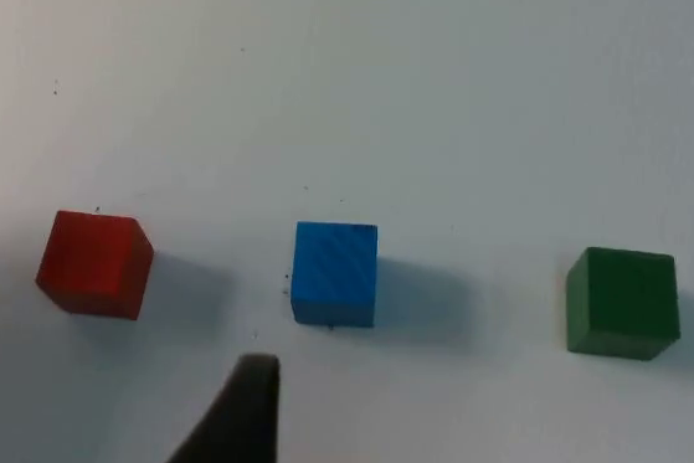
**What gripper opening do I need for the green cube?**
~6.5 cm.

